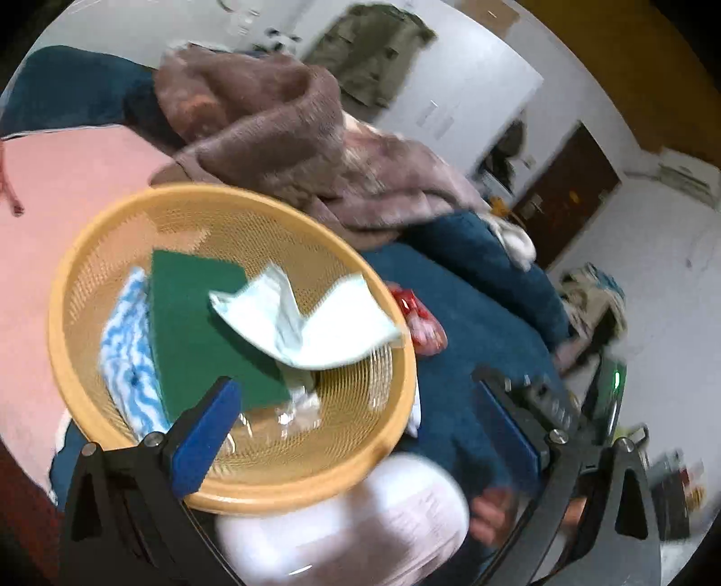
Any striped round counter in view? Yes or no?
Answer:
No
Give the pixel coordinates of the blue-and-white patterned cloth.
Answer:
(128,360)
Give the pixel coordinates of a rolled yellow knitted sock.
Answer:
No rolled yellow knitted sock in view, so I can't say.
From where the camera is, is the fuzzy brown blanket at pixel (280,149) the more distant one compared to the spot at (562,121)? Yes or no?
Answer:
No
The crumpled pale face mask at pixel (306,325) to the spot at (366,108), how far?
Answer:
About 1735 mm
